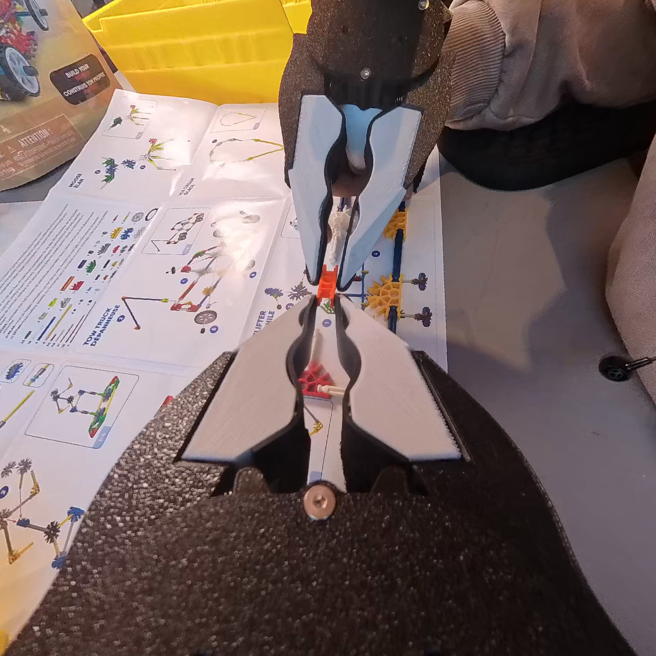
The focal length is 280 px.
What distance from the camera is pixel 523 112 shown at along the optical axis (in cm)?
23.4

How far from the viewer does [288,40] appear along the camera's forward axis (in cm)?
30.5

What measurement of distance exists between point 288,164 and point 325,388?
0.437ft

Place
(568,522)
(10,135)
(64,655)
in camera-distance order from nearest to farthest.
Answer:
(64,655) → (568,522) → (10,135)

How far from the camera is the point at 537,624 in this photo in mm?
39

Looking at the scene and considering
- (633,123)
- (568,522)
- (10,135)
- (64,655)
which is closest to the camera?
(64,655)

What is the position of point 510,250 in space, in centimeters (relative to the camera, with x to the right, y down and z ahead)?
(13.9, -5.8, 20.9)

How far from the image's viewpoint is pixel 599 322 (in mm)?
173

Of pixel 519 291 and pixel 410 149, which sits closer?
pixel 410 149

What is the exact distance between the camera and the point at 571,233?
0.681 feet

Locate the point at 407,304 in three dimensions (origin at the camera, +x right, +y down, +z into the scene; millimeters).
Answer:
(58, -17, 201)

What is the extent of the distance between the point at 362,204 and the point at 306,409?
0.13 meters

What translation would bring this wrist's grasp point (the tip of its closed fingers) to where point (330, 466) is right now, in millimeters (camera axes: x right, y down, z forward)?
(1, 93, 4)

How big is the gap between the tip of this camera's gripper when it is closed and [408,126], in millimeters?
104

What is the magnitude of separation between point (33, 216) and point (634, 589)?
557 mm

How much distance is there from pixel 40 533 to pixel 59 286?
0.690 feet

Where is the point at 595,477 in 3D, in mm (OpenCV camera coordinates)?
(132, 74, 136)

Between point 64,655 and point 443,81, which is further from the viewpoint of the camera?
point 443,81

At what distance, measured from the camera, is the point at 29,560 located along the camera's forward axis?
0.15 meters

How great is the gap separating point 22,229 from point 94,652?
46.4 centimetres

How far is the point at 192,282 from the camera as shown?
243 mm

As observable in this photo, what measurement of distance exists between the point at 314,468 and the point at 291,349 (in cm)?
9.4

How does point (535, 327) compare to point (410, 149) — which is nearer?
point (410, 149)

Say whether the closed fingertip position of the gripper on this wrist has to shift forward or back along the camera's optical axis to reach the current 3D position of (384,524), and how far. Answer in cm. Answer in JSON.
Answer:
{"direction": "back", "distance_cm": 10.4}

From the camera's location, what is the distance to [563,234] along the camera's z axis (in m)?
0.21

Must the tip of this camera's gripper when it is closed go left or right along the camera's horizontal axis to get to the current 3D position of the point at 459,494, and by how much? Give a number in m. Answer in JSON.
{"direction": "right", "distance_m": 0.027}

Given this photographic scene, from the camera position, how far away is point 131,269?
26.3 centimetres
